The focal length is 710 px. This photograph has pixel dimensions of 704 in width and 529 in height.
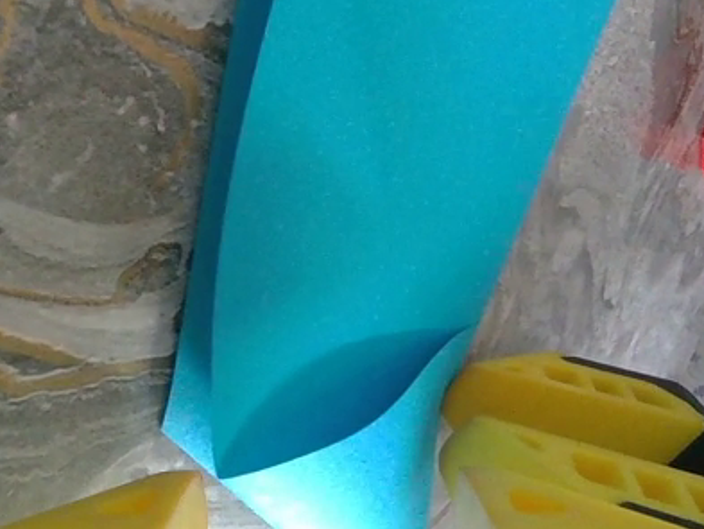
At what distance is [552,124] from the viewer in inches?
6.30

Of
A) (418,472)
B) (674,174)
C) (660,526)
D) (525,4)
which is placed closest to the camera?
(660,526)

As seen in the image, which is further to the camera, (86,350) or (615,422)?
(615,422)

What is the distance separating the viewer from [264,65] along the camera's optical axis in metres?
0.085

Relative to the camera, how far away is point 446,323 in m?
0.159

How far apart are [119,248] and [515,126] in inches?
3.66

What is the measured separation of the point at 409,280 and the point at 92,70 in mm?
80

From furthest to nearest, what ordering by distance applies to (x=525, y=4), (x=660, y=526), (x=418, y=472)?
1. (x=418, y=472)
2. (x=525, y=4)
3. (x=660, y=526)

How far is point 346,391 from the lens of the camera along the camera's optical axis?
0.437 ft

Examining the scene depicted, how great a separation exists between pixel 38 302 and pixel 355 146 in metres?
0.051

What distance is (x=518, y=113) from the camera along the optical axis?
14.5cm

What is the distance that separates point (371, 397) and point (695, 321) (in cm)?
46.5

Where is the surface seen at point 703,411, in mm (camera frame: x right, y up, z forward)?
(91, -38, 188)

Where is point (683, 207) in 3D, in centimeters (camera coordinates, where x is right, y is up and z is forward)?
(15.5, 2.7, 33.5)

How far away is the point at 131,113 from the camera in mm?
75

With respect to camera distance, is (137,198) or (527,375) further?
(527,375)

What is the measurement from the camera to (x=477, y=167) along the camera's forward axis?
0.141 meters

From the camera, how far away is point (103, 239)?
79mm

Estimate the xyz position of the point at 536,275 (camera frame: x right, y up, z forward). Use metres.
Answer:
(0.053, -0.003, 0.205)

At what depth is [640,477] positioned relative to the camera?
0.488 ft

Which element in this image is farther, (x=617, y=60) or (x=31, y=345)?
(x=617, y=60)

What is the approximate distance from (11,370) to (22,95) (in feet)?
0.100

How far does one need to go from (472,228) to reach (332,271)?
47 millimetres
